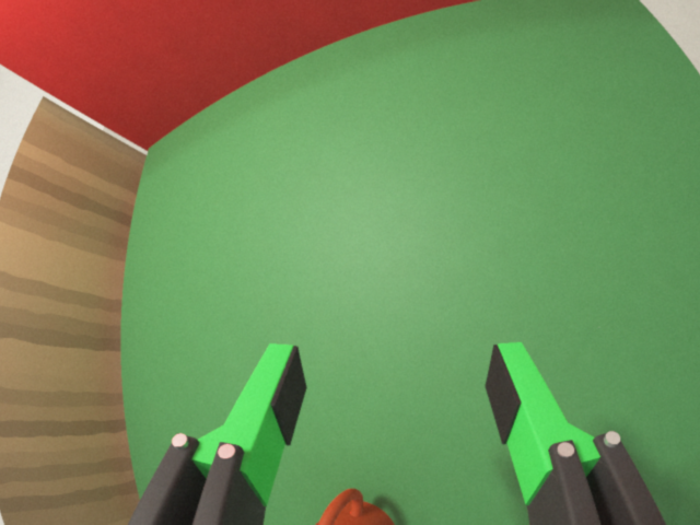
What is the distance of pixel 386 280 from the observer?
0.949 ft

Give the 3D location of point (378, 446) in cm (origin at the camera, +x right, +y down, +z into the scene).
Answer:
(2.1, 16.3, 25.7)

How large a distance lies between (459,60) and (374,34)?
0.476ft

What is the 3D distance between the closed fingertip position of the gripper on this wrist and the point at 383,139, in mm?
272

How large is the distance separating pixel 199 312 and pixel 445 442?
1.063ft

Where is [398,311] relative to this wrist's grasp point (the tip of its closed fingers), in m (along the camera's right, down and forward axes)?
(0.025, 0.003, 0.163)

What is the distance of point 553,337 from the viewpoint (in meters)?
0.22

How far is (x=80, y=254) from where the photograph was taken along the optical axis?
18.62 inches

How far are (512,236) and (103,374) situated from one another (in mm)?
681

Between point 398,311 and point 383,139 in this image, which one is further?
point 383,139

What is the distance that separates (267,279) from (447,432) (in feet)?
0.78

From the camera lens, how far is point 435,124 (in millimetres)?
305

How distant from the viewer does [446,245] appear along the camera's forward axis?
27.2cm

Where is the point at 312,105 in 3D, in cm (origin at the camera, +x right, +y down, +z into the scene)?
(-5.3, -20.1, 38.8)

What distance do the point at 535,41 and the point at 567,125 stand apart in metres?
0.13

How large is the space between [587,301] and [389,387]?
0.18 meters

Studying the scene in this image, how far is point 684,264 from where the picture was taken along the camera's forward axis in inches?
6.73

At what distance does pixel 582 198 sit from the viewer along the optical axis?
8.91 inches

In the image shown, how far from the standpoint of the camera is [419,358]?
261 mm

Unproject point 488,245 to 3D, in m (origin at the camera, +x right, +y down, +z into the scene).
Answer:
(0.115, -0.014, 0.256)

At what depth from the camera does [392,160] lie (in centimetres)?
31.6
